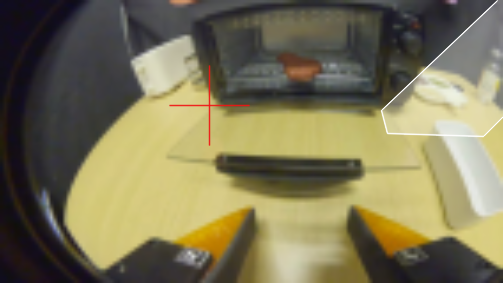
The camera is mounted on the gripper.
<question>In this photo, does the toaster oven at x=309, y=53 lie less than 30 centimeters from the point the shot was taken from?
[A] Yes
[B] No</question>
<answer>[B] No</answer>
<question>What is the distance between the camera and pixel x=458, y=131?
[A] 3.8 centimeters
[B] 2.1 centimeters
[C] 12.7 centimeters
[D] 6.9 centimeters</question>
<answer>[C] 12.7 centimeters</answer>
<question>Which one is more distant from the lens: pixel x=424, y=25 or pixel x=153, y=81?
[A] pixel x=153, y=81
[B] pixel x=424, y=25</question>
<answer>[A] pixel x=153, y=81</answer>
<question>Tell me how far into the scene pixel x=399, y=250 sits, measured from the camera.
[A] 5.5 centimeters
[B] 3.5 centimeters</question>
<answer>[A] 5.5 centimeters</answer>
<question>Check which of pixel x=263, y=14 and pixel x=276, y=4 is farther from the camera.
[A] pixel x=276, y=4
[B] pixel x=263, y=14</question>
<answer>[B] pixel x=263, y=14</answer>
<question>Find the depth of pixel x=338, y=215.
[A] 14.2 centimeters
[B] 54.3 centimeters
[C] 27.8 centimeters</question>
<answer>[A] 14.2 centimeters</answer>
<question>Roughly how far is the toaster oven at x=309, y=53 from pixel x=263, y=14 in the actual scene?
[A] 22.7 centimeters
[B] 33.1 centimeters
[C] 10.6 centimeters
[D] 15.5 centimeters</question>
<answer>[A] 22.7 centimeters</answer>
